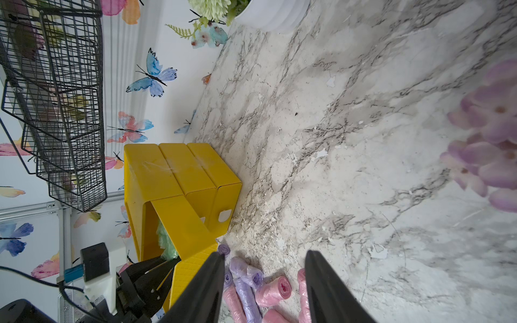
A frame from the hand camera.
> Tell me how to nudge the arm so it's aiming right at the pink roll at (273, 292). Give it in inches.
right: 1.1 inches, down: 12.0 inches
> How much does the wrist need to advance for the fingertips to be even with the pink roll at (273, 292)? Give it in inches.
6.2 inches
